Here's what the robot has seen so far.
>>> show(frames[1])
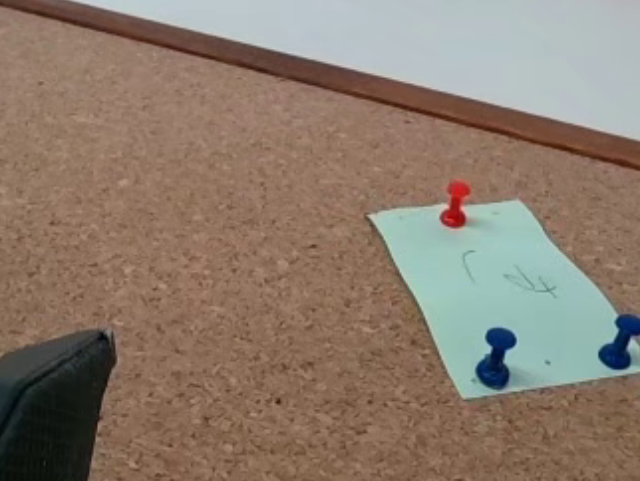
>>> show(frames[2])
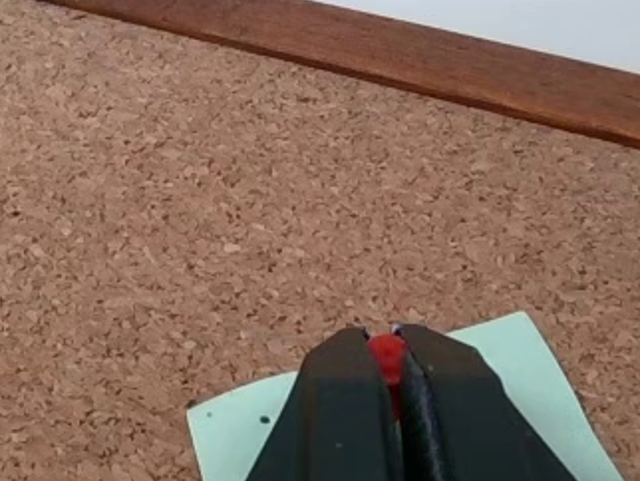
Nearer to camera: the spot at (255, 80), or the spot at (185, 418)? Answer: That's the spot at (185, 418).
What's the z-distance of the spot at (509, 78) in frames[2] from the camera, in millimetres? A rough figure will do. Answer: 146 millimetres.
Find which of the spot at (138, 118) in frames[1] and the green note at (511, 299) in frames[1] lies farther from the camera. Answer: The spot at (138, 118) in frames[1] is more distant.
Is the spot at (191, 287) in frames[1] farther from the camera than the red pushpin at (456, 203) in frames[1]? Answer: No.
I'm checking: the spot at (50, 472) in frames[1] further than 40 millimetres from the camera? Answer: Yes.
